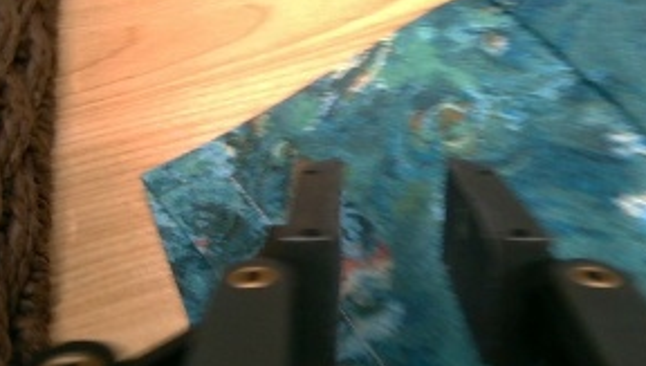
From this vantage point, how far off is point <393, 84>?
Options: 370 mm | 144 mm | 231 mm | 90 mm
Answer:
144 mm
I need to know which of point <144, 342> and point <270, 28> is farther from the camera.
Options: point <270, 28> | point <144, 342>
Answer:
point <270, 28>
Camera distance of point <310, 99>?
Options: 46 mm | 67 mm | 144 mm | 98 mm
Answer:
144 mm
